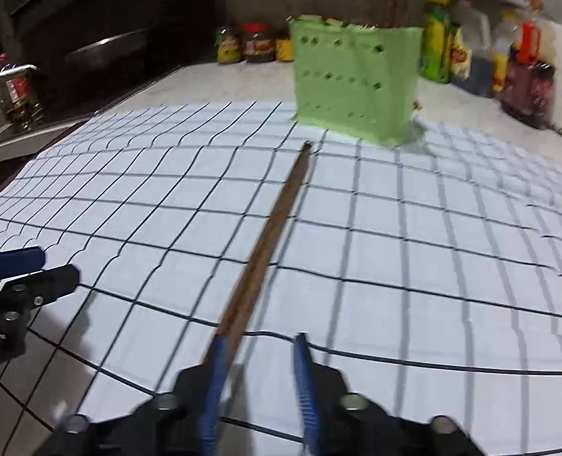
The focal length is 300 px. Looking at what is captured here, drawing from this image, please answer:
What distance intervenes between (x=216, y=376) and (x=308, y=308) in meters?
0.085

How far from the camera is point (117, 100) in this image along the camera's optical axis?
0.578 m

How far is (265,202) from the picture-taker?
9.44 inches

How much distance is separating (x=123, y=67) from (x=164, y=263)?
0.709 m

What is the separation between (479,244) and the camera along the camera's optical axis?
0.197 m

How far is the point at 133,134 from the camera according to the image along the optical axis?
37.9 centimetres

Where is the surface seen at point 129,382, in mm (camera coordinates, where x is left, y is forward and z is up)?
(79, 129, -80)

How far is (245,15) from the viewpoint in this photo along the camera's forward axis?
0.697 m

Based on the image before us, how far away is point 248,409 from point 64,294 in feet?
0.422

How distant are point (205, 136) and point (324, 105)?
0.146 metres

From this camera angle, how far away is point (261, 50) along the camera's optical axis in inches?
27.71

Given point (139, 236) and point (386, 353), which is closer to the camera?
point (386, 353)

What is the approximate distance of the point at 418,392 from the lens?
0.402 ft

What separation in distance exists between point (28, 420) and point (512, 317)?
0.306 meters

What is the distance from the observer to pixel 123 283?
18.1 cm

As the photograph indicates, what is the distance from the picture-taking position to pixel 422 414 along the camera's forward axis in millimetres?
113

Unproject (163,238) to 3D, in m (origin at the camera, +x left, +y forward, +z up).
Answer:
(0.087, 0.213, -0.006)

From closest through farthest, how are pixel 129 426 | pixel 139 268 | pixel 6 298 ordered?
pixel 129 426 < pixel 6 298 < pixel 139 268

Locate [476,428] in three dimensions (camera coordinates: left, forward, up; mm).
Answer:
(-101, 102, -94)

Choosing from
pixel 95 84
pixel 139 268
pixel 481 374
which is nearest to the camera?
pixel 481 374

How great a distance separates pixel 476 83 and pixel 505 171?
0.443 meters

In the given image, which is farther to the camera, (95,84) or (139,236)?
(95,84)

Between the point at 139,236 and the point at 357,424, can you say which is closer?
the point at 357,424
